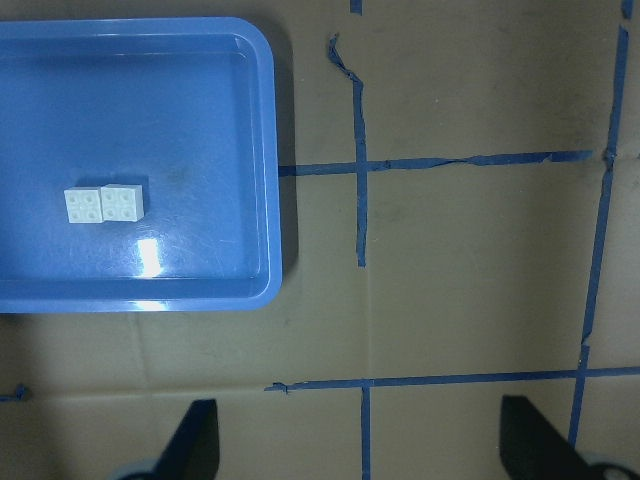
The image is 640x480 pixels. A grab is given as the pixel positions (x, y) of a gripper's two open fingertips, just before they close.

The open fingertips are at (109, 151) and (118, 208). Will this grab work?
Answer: No

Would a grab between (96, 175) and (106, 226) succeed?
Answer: Yes

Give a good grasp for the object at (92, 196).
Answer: [[104, 172], [112, 228]]

